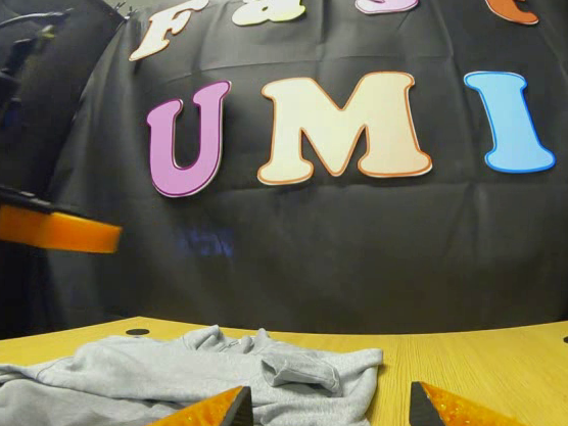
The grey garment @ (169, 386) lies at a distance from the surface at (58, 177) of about 96 cm.
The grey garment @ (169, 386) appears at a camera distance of 32 cm.
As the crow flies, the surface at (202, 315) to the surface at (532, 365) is 69 cm.
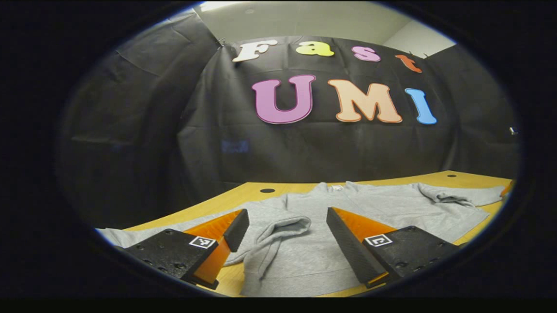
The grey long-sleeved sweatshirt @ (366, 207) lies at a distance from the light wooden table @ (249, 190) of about 40 cm.
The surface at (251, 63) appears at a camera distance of 67 cm.
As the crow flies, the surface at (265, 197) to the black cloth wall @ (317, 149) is 32 cm.
